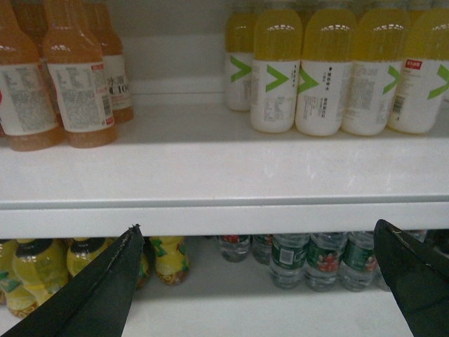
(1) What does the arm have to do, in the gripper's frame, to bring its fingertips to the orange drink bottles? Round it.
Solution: Left by 7 inches, up by 0 inches and forward by 11 inches.
